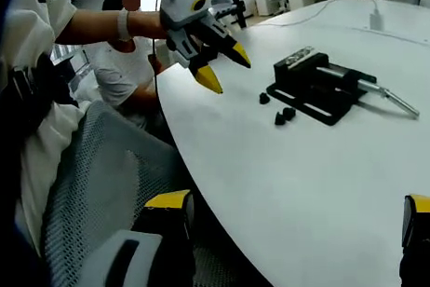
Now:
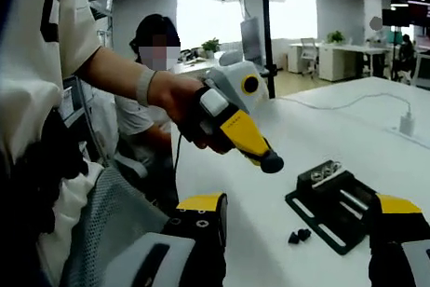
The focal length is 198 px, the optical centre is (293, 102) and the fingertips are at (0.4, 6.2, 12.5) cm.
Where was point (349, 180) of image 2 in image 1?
[324, 60]
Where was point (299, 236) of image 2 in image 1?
[284, 116]
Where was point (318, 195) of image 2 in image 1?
[296, 74]
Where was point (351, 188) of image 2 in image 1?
[327, 65]
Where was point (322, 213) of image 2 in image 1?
[303, 93]
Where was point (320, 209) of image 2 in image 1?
[300, 89]
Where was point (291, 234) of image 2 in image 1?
[276, 115]
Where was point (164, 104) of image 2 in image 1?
[144, 32]
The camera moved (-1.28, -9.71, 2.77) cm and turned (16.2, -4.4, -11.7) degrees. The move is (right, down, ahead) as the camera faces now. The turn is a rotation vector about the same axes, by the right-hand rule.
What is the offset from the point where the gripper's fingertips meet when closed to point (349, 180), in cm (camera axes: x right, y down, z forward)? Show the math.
In image 1: (324, 60)
Lens distortion: too large to triangulate
Estimated depth ≈ 31.1 cm
Right of the camera ≈ 9.5 cm
Down from the camera ≈ 13.2 cm
From the fingertips = (right, down, depth) - fingertips = (9.5, 13.2, 31.1) - (0.4, 6.2, 12.5) = (9.1, 7.0, 18.6) cm
Between the fingers? no
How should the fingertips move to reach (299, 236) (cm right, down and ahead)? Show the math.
In image 1: (284, 116)
Lens distortion: too large to triangulate
Estimated depth ≈ 24.0 cm
Right of the camera ≈ 0.8 cm
Down from the camera ≈ 19.3 cm
From the fingertips = (right, down, depth) - fingertips = (0.8, 19.3, 24.0) - (0.4, 6.2, 12.5) = (0.4, 13.1, 11.5) cm
Between the fingers? no
